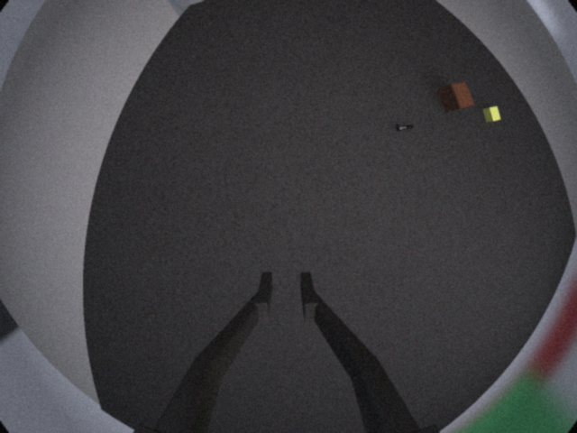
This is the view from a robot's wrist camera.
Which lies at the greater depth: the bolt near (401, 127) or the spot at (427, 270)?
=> The spot at (427, 270)
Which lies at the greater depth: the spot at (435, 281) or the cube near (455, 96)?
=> The spot at (435, 281)
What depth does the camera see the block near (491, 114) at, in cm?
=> Roughly 18 cm
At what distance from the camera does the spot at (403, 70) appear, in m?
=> Roughly 0.19 m
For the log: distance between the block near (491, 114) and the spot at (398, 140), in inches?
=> Roughly 7 in
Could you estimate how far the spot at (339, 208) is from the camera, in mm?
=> Roughly 213 mm
